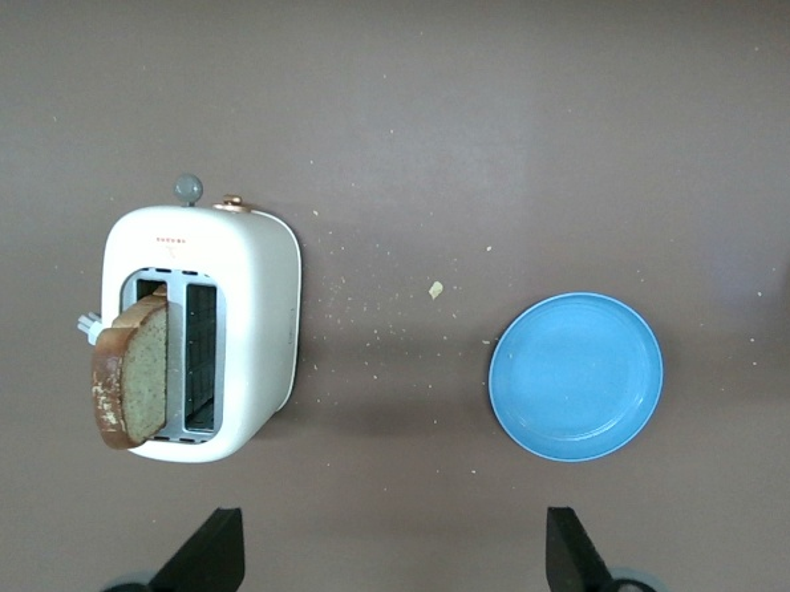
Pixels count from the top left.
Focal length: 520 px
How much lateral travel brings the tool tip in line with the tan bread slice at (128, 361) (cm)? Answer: Left: 20.8 cm
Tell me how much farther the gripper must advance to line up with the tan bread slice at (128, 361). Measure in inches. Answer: About 8.2 in
